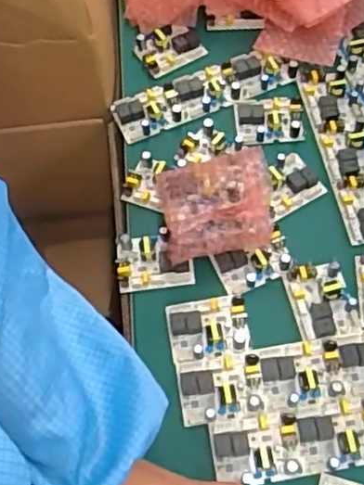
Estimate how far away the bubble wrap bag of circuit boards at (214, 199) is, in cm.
65.3
